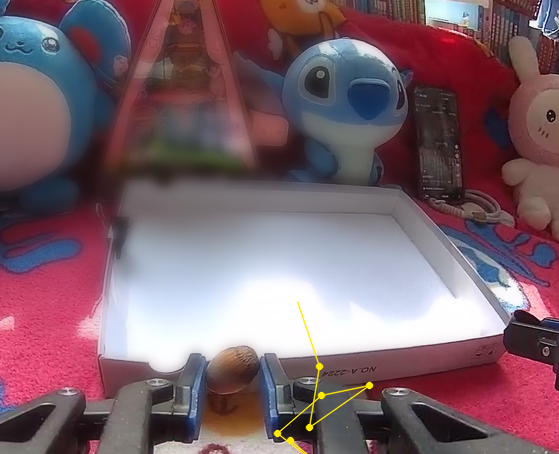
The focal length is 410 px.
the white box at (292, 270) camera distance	35 centimeters
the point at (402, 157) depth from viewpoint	55 centimeters
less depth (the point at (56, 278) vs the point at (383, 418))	the point at (383, 418)
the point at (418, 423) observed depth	8 centimeters
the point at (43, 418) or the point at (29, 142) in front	the point at (43, 418)
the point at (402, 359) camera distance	25 centimeters
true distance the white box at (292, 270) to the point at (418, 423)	27 centimeters
